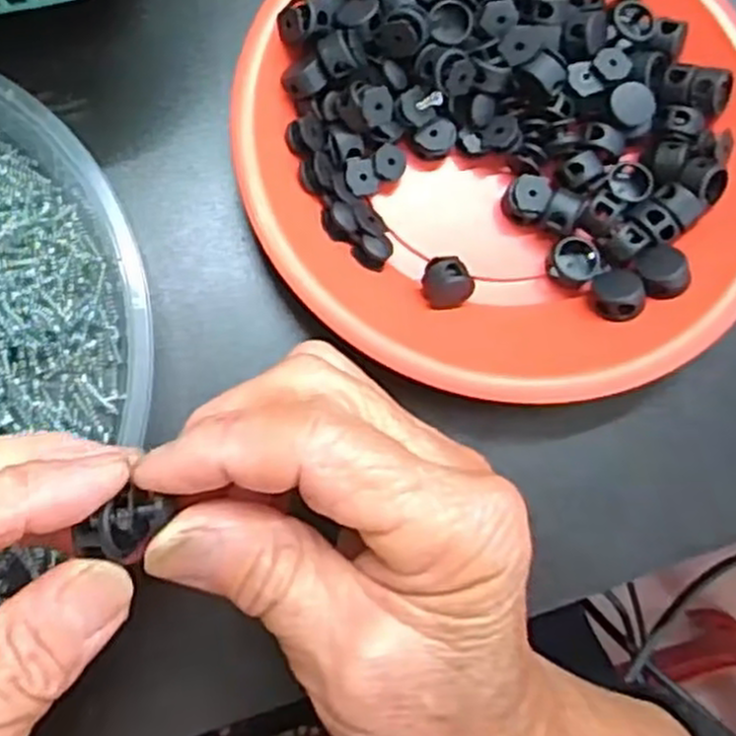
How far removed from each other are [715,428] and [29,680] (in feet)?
0.76

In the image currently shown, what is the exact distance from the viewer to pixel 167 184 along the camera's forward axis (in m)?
0.29

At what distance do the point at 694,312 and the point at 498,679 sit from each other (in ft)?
0.49

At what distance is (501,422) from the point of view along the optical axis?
0.29 metres

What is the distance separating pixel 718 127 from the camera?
29.0cm

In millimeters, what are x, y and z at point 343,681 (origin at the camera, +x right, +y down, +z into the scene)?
(-7, 62, 182)

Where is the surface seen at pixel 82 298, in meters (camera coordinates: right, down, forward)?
(-0.102, -0.027, 0.266)

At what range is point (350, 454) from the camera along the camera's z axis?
17.7cm

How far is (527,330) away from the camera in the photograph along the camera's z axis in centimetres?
29.8

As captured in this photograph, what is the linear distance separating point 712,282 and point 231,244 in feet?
0.56

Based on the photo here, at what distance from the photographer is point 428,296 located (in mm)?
282

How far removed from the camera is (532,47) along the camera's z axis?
0.880 feet

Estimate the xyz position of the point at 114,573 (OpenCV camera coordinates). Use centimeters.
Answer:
(-6.1, 4.5, 19.2)

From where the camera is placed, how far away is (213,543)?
0.19 m

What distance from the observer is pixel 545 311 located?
0.30 metres
